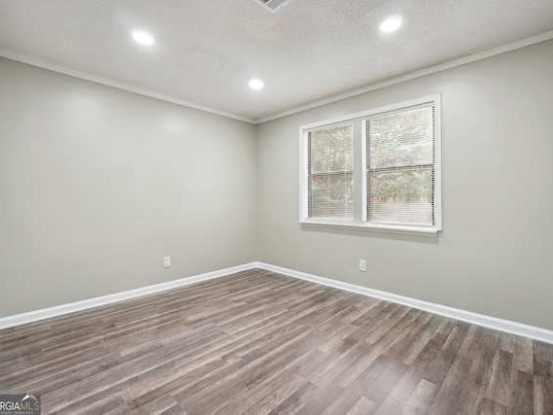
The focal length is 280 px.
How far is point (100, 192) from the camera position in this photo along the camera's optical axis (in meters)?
3.33

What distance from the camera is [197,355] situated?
224cm

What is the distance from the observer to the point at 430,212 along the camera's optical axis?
300 centimetres

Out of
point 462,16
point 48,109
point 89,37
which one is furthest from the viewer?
point 48,109

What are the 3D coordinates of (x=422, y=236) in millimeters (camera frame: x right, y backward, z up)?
(1616, -3010, -321)

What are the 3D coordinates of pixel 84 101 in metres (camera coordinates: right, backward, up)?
(-2.12, -3.21, 1.17)

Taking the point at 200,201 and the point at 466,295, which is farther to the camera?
the point at 200,201

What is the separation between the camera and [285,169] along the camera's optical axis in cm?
453

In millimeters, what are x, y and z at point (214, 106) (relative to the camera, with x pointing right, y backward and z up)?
(-924, -4258, 1522)

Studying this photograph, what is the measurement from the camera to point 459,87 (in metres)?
2.75

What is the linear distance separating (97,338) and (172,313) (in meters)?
0.70

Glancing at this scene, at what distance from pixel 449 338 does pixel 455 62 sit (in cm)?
266

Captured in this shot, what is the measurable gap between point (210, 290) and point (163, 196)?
4.62ft

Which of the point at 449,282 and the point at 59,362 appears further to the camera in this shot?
the point at 449,282

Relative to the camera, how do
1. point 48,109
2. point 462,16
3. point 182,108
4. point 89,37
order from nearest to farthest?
point 462,16, point 89,37, point 48,109, point 182,108

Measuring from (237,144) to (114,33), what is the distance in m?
2.43

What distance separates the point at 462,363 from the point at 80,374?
8.98 feet

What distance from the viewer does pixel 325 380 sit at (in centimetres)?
188

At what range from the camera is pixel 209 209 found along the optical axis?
4357mm

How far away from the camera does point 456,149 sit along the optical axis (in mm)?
2764

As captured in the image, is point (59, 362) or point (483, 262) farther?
point (483, 262)

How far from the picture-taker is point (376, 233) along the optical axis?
3.42m

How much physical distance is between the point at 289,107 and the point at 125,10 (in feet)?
8.30
